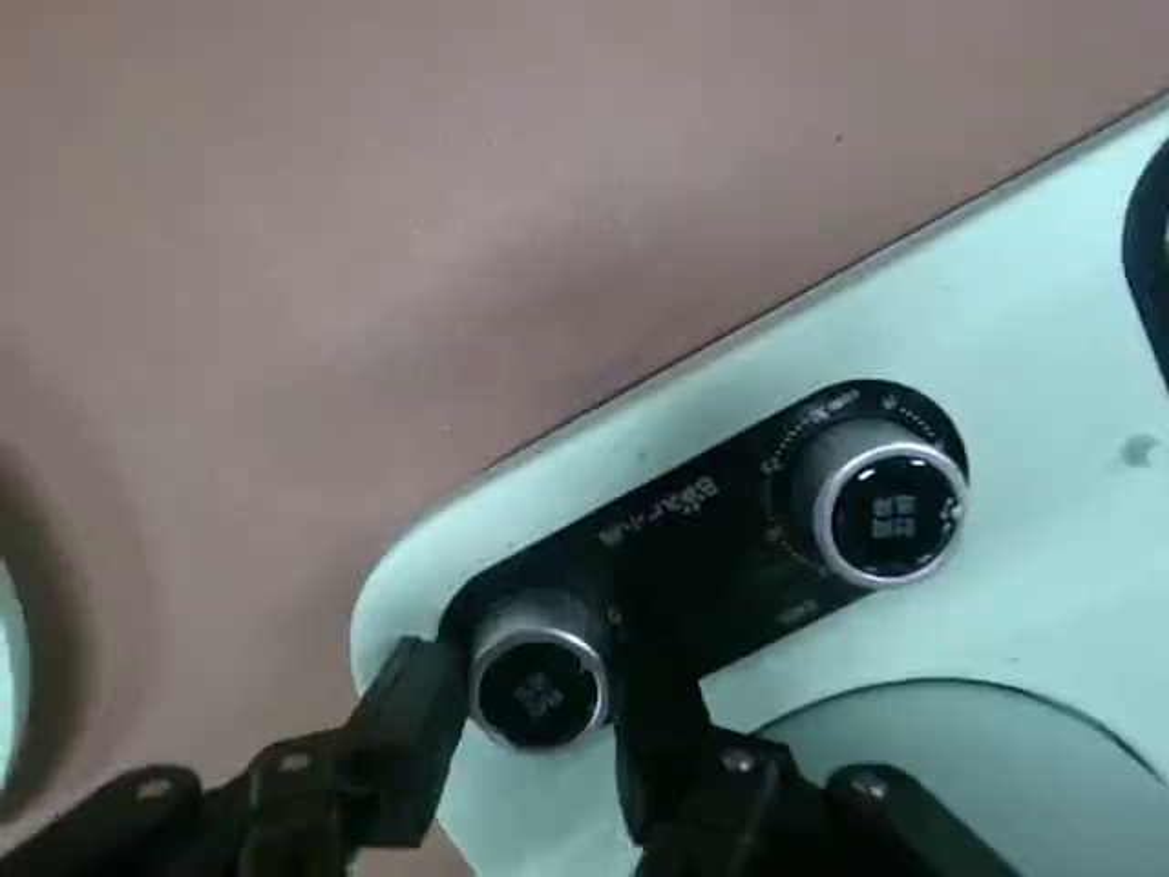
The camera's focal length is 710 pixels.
Distance of the small round knob located at (879, 497) from the lens? Report lengths in m. Answer: 0.141 meters.
Give me the width of the small round knob located at (879, 497), please. Report lengths in m. Answer: 0.034 meters.
